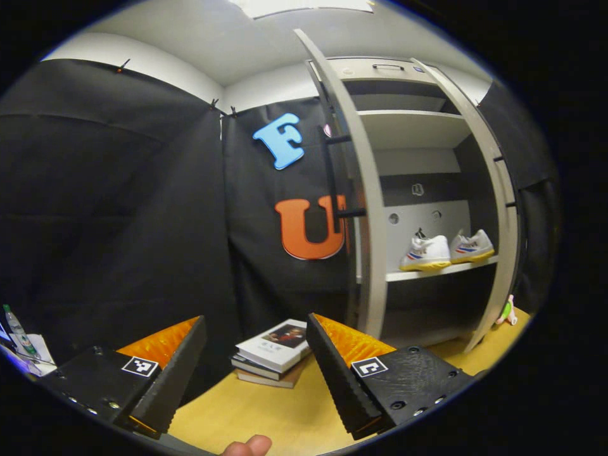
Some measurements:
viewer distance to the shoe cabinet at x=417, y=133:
50.9 cm
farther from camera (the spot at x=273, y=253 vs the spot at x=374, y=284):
the spot at x=273, y=253
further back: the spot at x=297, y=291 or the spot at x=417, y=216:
the spot at x=297, y=291
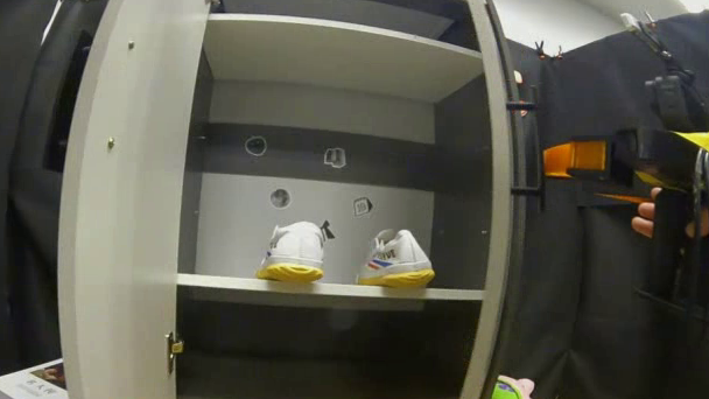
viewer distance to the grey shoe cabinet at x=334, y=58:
64.3 cm
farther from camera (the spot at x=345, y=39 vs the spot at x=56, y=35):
the spot at x=56, y=35
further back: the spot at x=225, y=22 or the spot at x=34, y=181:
the spot at x=34, y=181
